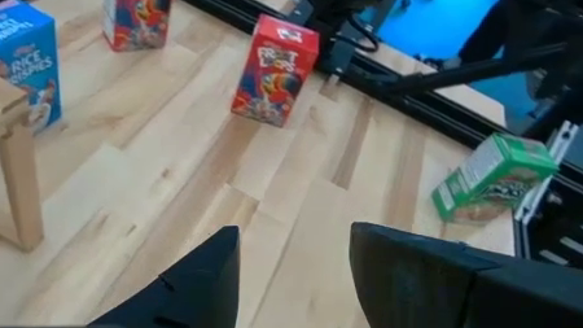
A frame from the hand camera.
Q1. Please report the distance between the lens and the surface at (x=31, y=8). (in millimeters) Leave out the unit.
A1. 352

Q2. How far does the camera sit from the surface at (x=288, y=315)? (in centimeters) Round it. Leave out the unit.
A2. 39

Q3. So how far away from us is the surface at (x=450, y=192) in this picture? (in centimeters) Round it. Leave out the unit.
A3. 56

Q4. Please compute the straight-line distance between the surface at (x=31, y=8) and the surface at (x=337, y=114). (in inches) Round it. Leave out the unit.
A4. 16

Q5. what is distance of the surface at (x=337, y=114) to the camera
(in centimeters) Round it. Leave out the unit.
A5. 64

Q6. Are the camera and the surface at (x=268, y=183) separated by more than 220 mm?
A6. yes

